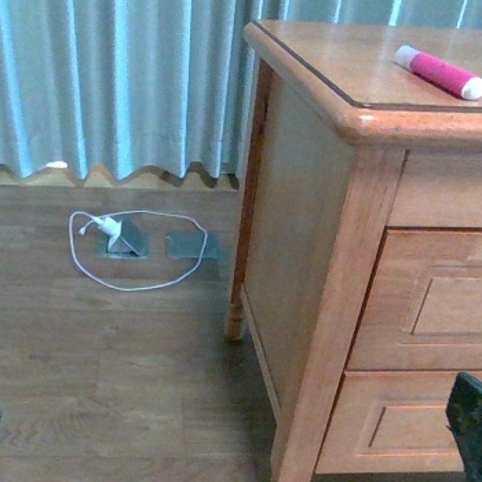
[request] Robot, how far are your fingertips from the marker at pixel (438, 73)? Roughly is fine. Don't use digits.
[reply] forty-two centimetres
